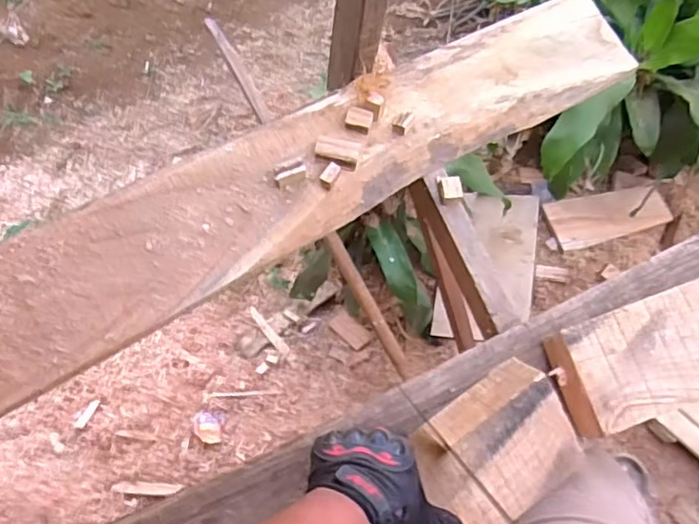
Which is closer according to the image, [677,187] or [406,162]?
[406,162]

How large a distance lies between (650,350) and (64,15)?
230.8 cm

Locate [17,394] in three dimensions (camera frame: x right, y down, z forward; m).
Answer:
(-0.373, 0.148, 0.685)

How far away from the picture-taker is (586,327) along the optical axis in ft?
2.18

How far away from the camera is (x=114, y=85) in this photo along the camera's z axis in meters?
2.28

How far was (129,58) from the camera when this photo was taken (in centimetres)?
229.1

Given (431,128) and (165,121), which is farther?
(165,121)

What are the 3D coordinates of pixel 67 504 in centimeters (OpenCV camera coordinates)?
(-58.6, 50.3, 126.6)

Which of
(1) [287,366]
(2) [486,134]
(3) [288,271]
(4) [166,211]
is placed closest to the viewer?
(4) [166,211]

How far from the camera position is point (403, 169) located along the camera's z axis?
805 millimetres

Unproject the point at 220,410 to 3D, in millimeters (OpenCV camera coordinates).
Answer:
(-306, 353, 1450)

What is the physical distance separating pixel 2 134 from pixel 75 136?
0.787ft

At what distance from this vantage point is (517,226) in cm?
153.7

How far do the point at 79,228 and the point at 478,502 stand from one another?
0.55 m

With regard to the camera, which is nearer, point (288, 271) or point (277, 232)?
point (277, 232)

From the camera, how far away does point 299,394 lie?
4.816ft

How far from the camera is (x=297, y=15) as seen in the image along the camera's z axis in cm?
242.8

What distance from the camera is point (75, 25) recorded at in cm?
223.8

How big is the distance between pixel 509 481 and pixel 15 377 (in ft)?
1.79

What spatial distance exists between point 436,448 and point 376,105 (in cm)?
44.2

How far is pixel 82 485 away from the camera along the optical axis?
51.24 inches

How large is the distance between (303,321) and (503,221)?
58.4cm

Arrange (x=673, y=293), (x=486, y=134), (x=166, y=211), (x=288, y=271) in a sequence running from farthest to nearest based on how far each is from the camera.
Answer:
1. (x=288, y=271)
2. (x=486, y=134)
3. (x=166, y=211)
4. (x=673, y=293)
